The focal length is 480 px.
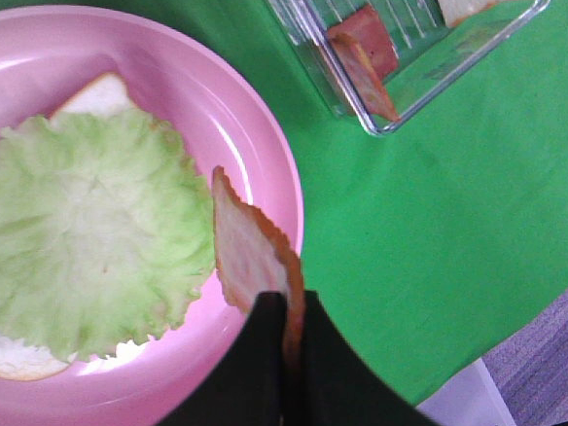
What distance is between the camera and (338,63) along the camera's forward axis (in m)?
0.227

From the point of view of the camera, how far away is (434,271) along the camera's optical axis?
0.336 m

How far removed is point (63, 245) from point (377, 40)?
201 millimetres

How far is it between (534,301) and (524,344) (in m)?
1.195

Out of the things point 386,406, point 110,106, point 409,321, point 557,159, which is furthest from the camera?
point 557,159

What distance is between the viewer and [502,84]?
1.068ft

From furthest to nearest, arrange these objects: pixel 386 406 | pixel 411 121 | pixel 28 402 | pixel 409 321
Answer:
pixel 409 321 → pixel 411 121 → pixel 28 402 → pixel 386 406

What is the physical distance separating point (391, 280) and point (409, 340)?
0.050 meters

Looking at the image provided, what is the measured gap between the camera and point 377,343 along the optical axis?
329mm

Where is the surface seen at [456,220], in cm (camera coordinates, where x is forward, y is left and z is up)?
(33.4, -11.9, -0.5)

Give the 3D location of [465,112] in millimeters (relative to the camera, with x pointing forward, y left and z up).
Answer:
(319, -120, 67)

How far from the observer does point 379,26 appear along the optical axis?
276 millimetres

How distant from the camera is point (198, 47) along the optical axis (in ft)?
0.714

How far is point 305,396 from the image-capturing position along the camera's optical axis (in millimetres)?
77

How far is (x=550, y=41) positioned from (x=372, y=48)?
147mm

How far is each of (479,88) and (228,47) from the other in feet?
0.567

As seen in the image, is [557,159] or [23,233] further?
[557,159]

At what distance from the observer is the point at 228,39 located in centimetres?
25.3

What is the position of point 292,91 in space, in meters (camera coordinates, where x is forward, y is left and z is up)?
(0.271, -0.005, 0.069)

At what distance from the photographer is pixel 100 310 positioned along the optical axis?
0.751 ft

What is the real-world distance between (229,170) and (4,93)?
10.8 cm

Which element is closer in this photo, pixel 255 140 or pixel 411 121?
pixel 255 140
